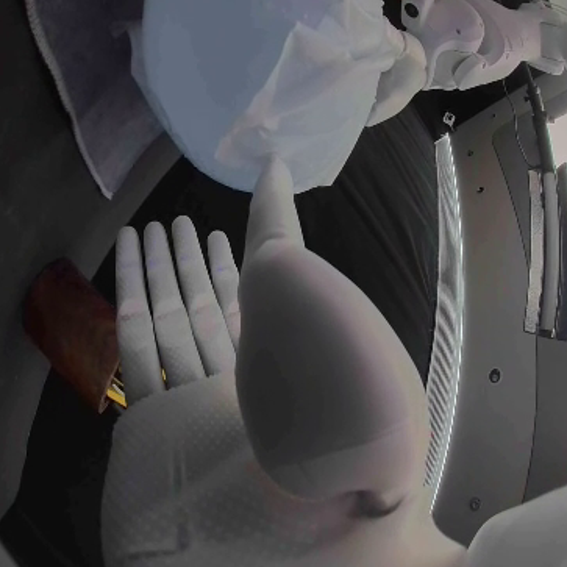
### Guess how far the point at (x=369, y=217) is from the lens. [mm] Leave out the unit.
1120

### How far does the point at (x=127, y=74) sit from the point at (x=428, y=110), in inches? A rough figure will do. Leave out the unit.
120

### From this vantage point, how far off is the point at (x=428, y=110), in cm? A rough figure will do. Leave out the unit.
187

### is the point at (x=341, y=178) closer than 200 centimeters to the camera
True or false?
True.

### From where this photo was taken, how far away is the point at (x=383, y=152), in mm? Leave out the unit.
1283

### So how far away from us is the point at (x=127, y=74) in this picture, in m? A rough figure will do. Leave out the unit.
0.11

